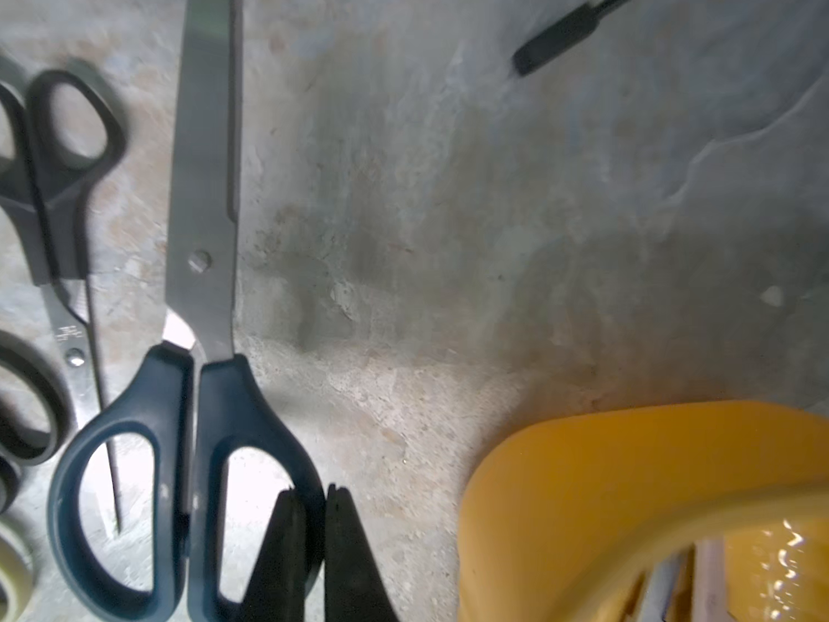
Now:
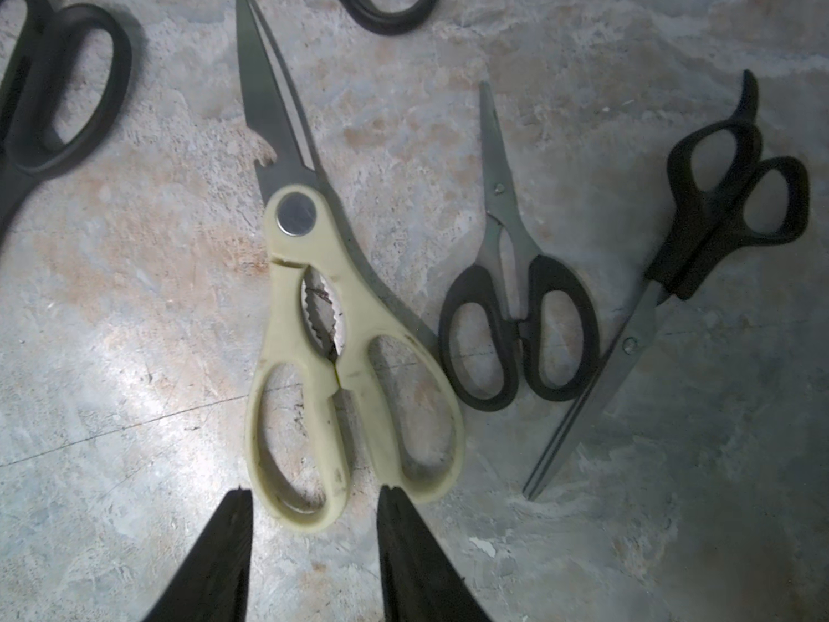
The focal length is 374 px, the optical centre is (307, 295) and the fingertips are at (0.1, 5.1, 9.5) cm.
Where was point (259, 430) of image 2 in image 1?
out of view
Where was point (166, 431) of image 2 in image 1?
out of view
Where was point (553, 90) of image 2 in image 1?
out of view
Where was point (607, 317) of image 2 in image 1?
[48, 343]
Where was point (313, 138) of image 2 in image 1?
out of view
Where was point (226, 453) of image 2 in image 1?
out of view
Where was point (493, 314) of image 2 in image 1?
out of view
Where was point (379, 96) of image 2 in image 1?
out of view
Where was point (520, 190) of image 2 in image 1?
out of view
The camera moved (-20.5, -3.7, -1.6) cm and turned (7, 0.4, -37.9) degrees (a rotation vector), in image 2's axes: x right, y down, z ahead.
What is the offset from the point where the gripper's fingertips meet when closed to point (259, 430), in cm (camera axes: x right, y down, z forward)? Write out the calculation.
Same point in image 1: out of view, so can't triangulate
Depth by eye: about 15.2 cm
Right of the camera: about -2.0 cm
Down from the camera: about 5.1 cm
Offset = (right, down, depth) - fingertips = (-2.0, 5.1, 15.2) - (0.1, 5.1, 9.5) = (-2.1, 0.0, 5.7) cm
Between the fingers? no
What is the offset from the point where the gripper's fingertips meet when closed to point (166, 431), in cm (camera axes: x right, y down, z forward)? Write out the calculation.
Same point in image 1: out of view, so can't triangulate
Depth by eye: about 15.2 cm
Right of the camera: about -5.8 cm
Down from the camera: about 5.2 cm
Offset = (right, down, depth) - fingertips = (-5.8, 5.2, 15.2) - (0.1, 5.1, 9.5) = (-5.9, 0.1, 5.7) cm
Between the fingers? no
